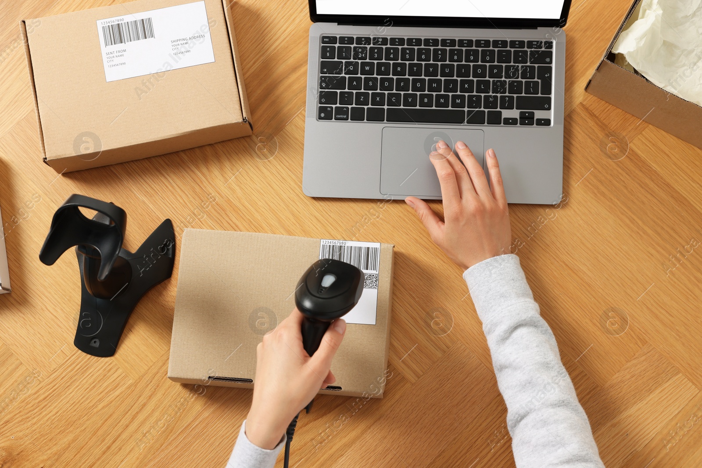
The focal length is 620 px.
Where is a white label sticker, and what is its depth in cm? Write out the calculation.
Pixel: (363, 263)
Edges: (348, 241), (374, 324)
Size in the image = √((374 − 348)² + (324 − 241)²) = 87 px
True size ≈ 9.9 cm
Depth = focal length × true size / size in the image = 620 × 9.9 / 87 = 70.6 cm
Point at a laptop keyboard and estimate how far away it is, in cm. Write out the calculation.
Pixel: (435, 79)
Edges: (321, 77), (550, 83)
Size in the image = √((550 − 321)² + (83 − 77)²) = 229 px
True size ≈ 27.2 cm
Depth = focal length × true size / size in the image = 620 × 27.2 / 229 = 73.6 cm
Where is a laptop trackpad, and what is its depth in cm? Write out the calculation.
Pixel: (416, 158)
Edges: (381, 175), (481, 130)
Size in the image = √((481 − 381)² + (175 − 130)²) = 110 px
True size ≈ 13.0 cm
Depth = focal length × true size / size in the image = 620 × 13.0 / 110 = 73.3 cm
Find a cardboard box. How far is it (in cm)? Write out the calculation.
Pixel: (259, 302)
Edges: (177, 294), (388, 330)
Size in the image = √((388 − 177)² + (330 − 294)²) = 214 px
True size ≈ 24.1 cm
Depth = focal length × true size / size in the image = 620 × 24.1 / 214 = 69.8 cm
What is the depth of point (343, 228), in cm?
73.0
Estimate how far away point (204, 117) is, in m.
0.701
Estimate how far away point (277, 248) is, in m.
0.702
